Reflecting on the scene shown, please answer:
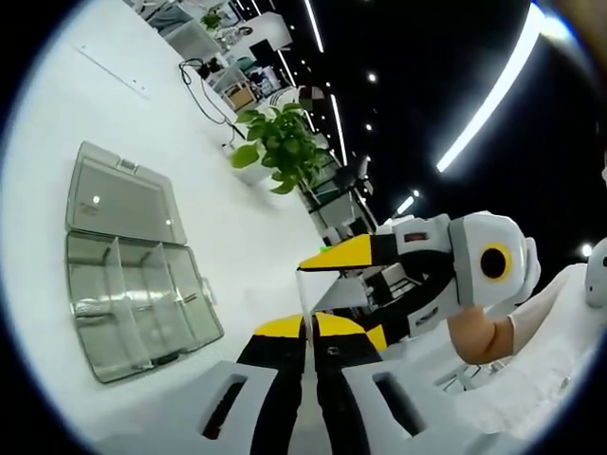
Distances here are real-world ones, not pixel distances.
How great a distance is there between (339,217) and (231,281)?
559.5cm

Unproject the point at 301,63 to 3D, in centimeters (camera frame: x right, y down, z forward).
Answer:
(-18.4, -452.8, 422.2)

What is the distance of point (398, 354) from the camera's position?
6.176 feet

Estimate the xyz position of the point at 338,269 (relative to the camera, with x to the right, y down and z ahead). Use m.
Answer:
(0.020, 0.028, 0.127)

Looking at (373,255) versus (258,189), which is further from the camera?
(258,189)

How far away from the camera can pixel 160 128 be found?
0.302 metres

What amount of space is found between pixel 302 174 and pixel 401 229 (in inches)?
21.04

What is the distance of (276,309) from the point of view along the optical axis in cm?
42.4

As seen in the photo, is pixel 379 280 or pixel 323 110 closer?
pixel 379 280

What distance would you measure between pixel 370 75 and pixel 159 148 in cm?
423.2

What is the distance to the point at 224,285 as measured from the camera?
308 mm

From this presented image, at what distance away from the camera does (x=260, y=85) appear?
13.466ft

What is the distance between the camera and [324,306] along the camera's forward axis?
1.060 m

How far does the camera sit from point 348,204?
5.746 meters

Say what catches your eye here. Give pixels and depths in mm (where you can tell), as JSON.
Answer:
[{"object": "open box", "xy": [89, 314]}, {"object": "plant", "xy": [274, 142], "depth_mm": 579}]

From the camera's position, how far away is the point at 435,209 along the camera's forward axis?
3522 mm

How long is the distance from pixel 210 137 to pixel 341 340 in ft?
2.170

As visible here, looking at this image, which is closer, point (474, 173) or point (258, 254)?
point (258, 254)
